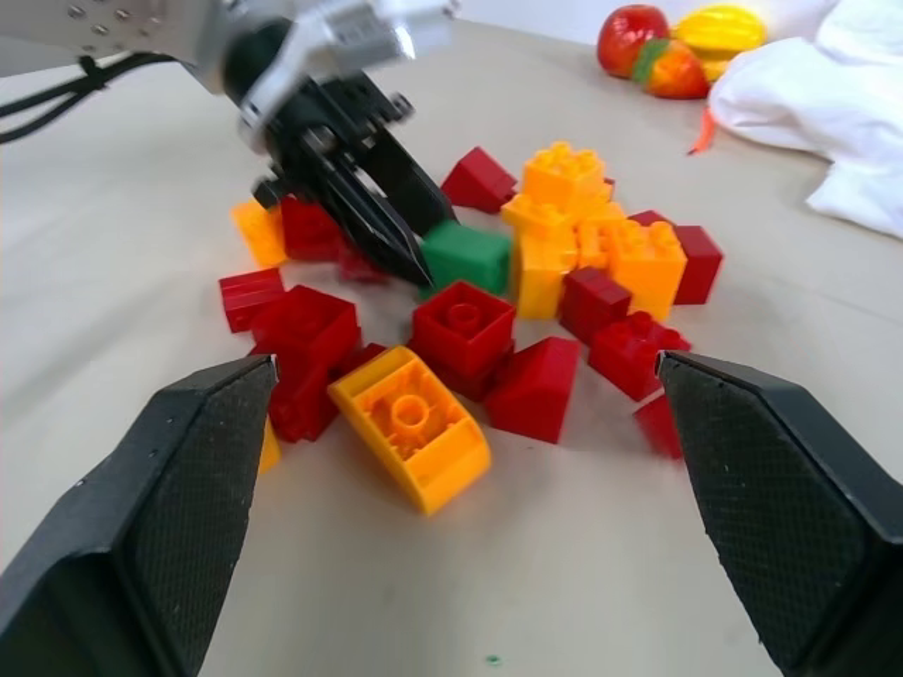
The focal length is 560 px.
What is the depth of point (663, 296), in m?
0.27
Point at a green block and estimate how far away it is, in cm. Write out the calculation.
Pixel: (459, 253)
Opposite edges: (424, 258), (508, 260)
Span in pixels = √((508 - 424)² + (260 - 258)²) = 84 px
True span ≈ 4.1 cm
Depth = focal length × true span / span in pixels = 560 × 4.1 / 84 = 27.3 cm
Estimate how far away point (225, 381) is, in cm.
8.3
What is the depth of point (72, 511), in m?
0.06
